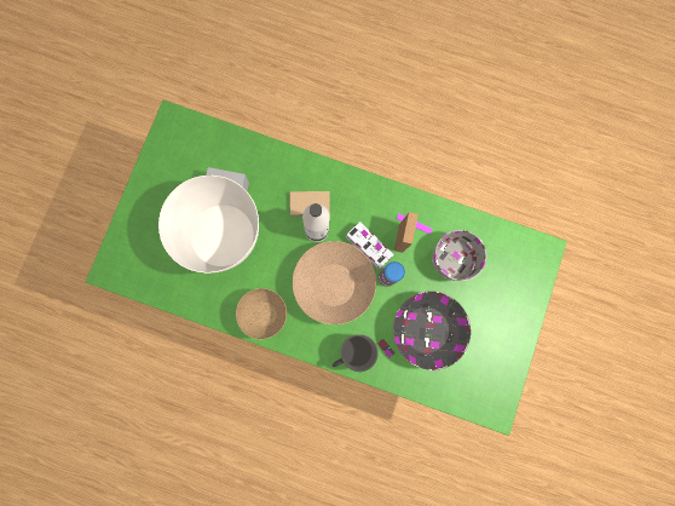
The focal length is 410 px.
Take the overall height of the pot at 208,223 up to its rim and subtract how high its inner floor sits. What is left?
14.3cm.
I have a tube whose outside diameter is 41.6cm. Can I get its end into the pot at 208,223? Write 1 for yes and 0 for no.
0
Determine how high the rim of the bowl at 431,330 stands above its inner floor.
5.9cm.
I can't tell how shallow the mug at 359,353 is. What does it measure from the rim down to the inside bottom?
8.3cm.
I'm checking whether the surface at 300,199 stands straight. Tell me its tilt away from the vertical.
90°.
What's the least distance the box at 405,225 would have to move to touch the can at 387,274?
5.4cm.
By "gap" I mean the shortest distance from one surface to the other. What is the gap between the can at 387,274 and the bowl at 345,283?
1.5cm.
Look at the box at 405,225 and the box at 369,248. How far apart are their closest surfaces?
1.7cm.
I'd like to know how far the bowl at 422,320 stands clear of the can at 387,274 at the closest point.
5.3cm.
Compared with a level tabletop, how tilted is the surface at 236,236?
0°.
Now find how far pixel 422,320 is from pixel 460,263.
20.0cm.
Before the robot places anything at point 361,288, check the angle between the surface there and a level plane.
49°.
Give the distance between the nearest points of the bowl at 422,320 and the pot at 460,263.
4.4cm.
